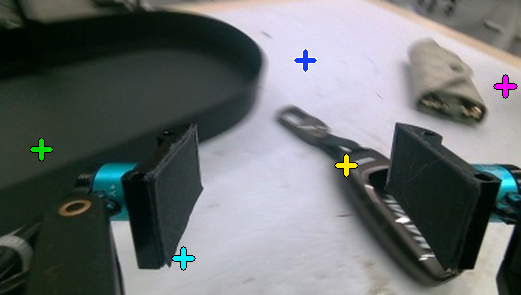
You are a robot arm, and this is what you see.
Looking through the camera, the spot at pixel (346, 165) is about 20 centimetres away.
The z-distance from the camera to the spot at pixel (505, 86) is 34 centimetres.
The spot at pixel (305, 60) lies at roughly 32 centimetres from the camera.
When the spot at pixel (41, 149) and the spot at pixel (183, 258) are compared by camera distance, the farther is the spot at pixel (41, 149).
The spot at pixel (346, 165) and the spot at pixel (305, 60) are 16 centimetres apart.
